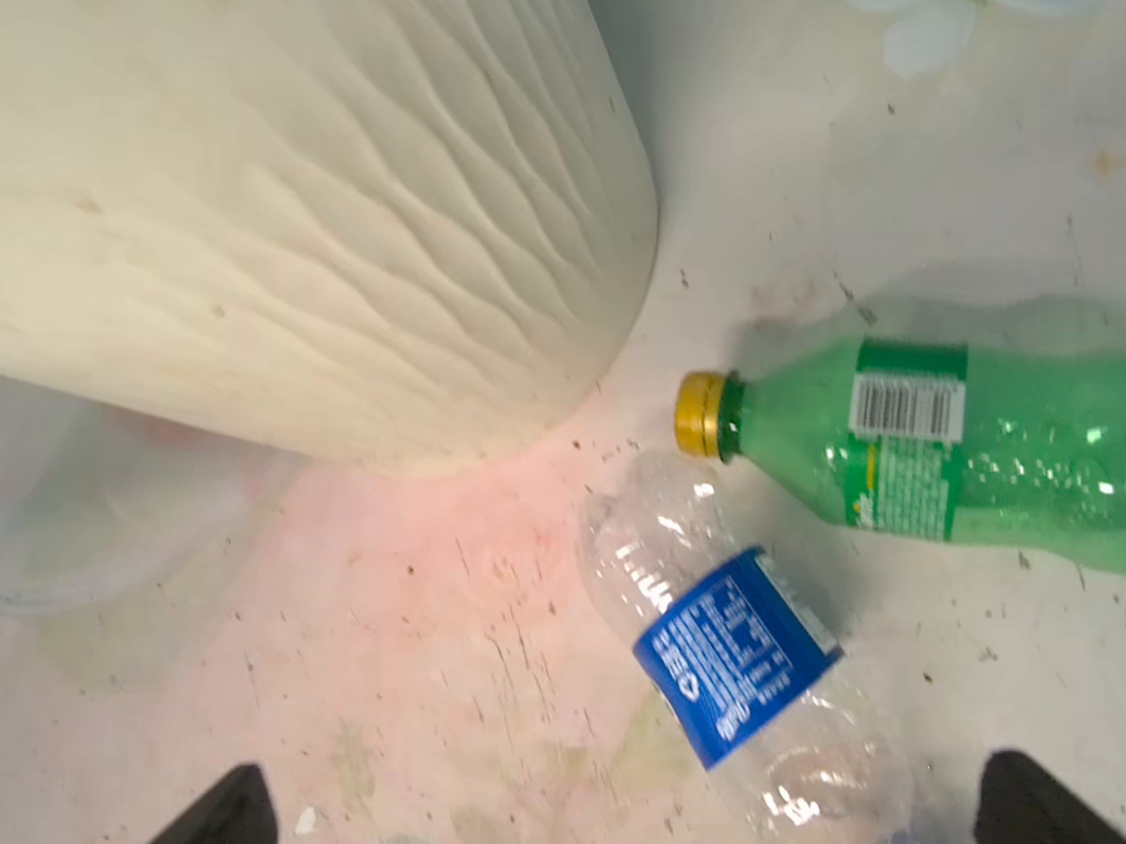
The horizontal direction the green bottle at [1076, 456] must move in the image to reach the blue label at [738, 650] is left.
Which way the green bottle at [1076, 456] moves to reach the yellow cap at [702, 386], left or right in the image: left.
Toward the yellow cap at [702, 386], the blue label at [738, 650] must move in the image in this vertical direction: up.
Vertical direction in the photo, the blue label at [738, 650] to the green bottle at [1076, 456]: up.
